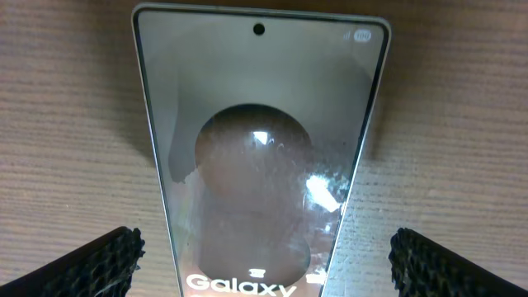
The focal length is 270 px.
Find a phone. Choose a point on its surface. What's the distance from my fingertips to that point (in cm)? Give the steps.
Where the fingertips would meet: pixel (263, 243), depth ~ 9.5 cm
Phone: pixel (261, 77), depth ~ 8.5 cm
Forward = object depth - fingertip depth = 8.5 - 9.5 = -1.0 cm
Right of the fingertips ~ -0.1 cm
Down from the fingertips ~ -5.6 cm
Distance = sqrt(forward**2 + right**2 + down**2) = sqrt((-1.0)**2 + (-0.1)**2 + (-5.6)**2) = 5.7 cm
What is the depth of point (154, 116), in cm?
9.4
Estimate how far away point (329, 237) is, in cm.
12.0
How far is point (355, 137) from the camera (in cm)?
9.5
